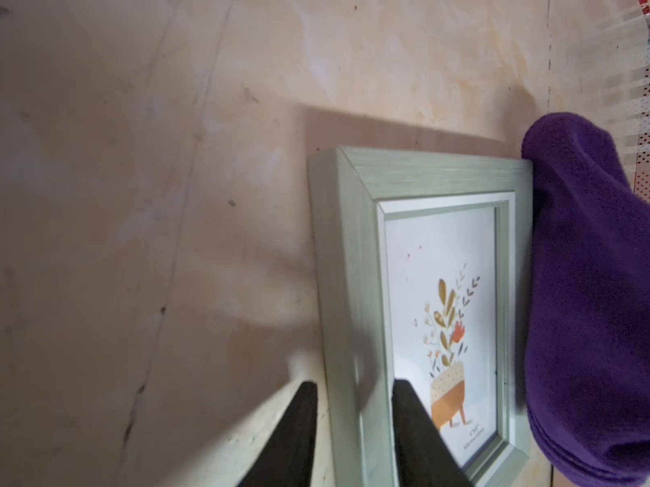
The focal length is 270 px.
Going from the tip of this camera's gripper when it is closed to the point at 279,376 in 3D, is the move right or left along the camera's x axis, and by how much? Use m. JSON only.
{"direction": "left", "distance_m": 0.026}

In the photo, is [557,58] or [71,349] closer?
[71,349]

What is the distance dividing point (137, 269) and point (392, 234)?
0.279 feet

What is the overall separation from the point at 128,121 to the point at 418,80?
4.60 inches

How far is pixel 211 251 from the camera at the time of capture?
0.288ft

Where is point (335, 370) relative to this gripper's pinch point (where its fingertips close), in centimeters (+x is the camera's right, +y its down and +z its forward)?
(-0.5, -0.5, 0.8)

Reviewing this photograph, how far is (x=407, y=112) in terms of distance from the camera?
12.4 cm

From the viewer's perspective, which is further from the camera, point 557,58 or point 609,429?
point 557,58

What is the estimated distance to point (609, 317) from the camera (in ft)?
0.421

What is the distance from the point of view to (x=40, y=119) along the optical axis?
0.224 ft

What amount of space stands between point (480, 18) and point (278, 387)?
0.208 m

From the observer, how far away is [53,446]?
0.241 feet

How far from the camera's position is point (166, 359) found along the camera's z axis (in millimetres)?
84

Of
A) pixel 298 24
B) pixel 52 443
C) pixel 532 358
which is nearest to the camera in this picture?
pixel 52 443

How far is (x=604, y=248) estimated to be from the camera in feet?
0.426

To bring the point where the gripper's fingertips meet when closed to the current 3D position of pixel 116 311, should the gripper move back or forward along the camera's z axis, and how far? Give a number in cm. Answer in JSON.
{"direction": "back", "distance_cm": 1.8}

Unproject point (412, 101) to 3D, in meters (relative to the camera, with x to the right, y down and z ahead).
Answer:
(0.042, -0.063, 0.125)

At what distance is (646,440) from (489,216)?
12.3 cm

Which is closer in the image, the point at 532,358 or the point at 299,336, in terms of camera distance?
the point at 299,336

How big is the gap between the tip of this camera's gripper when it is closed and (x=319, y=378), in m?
0.019

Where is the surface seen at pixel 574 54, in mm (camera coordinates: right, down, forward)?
(232, -165, 229)

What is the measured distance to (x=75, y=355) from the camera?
2.92 inches

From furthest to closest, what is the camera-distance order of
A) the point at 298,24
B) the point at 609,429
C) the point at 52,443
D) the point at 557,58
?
the point at 557,58 > the point at 609,429 > the point at 298,24 > the point at 52,443

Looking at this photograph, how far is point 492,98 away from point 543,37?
97mm

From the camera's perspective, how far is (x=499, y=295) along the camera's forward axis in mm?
153

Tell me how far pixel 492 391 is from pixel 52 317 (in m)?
0.205

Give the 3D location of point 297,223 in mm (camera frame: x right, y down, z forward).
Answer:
(-10, -7, 101)
